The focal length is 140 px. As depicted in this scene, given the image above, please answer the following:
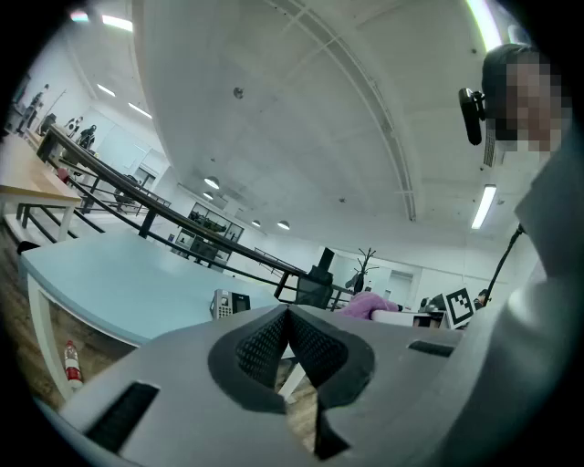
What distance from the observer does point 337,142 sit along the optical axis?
8.277ft

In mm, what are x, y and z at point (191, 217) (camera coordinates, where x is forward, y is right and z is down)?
(5648, -4803, -722)

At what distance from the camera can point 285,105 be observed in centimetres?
211.4

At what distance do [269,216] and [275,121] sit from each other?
4563mm

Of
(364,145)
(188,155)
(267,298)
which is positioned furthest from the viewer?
(188,155)

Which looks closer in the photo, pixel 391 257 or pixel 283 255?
pixel 391 257

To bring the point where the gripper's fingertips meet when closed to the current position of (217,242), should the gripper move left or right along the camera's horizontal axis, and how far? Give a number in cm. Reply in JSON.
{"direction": "left", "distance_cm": 63.7}

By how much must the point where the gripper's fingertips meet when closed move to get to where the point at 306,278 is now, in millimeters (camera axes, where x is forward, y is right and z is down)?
(1464, 150, 490)

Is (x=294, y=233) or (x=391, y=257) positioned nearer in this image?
(x=391, y=257)

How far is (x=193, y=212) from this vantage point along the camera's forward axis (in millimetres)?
5741

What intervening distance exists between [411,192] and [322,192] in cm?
251.7

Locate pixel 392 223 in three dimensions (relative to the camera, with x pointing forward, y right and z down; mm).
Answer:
(3662, 3050, -270)

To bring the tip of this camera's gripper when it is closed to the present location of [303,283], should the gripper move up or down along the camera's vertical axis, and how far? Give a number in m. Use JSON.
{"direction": "down", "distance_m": 0.534}

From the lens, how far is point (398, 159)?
205.0 cm

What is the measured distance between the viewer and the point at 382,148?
7.008 ft

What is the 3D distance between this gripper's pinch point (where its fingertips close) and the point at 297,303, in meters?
1.51

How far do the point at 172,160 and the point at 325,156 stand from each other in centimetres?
549.1

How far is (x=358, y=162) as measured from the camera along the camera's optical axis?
2.74 meters

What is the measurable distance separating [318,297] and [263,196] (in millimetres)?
4887

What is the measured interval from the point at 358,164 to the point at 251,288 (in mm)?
3233

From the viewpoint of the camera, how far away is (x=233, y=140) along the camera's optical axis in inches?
128.77

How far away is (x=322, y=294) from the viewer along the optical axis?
160.0 centimetres

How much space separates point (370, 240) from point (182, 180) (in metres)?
7.89

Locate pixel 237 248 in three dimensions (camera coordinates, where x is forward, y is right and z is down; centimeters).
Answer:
(117.1, -48.8, 14.1)

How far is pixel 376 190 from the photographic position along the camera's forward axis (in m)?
3.20

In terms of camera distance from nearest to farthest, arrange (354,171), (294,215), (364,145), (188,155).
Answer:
(364,145), (354,171), (188,155), (294,215)

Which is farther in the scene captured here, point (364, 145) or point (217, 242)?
point (364, 145)
